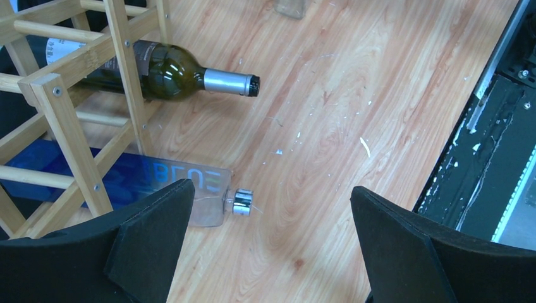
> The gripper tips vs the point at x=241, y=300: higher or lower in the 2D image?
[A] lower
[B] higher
B
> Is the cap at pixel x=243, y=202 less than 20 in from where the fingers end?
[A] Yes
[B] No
A
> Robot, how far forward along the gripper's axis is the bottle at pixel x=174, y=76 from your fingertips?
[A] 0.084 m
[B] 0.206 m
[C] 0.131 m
B
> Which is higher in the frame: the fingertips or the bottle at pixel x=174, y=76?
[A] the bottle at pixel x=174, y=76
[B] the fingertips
A
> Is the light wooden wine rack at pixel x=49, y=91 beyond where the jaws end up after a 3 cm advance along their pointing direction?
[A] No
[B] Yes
B
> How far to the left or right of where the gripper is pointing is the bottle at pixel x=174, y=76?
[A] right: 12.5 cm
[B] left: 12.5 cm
B
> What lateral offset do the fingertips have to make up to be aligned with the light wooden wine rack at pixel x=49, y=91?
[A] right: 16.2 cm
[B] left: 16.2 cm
B
